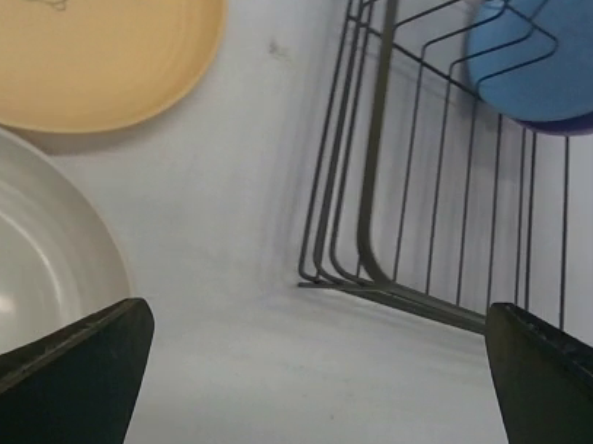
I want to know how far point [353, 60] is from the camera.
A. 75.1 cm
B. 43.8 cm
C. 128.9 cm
B. 43.8 cm
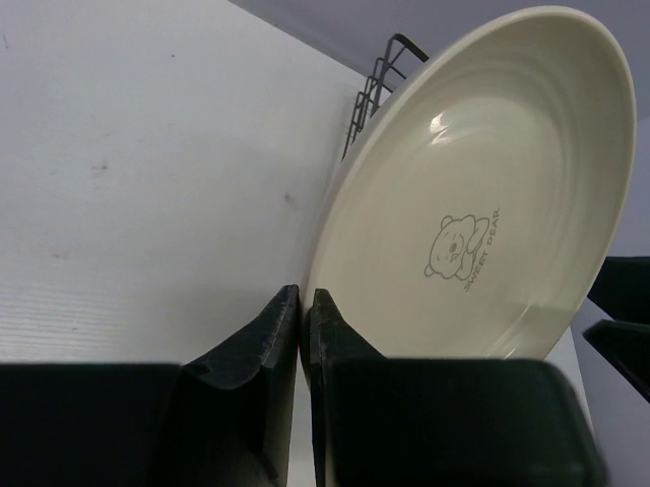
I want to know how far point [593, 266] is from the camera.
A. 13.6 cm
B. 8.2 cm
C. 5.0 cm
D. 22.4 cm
D. 22.4 cm
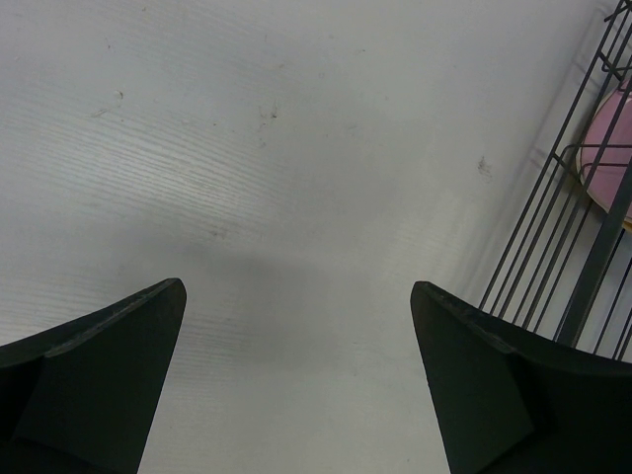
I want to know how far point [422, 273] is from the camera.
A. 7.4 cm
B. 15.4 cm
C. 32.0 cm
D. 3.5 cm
C. 32.0 cm
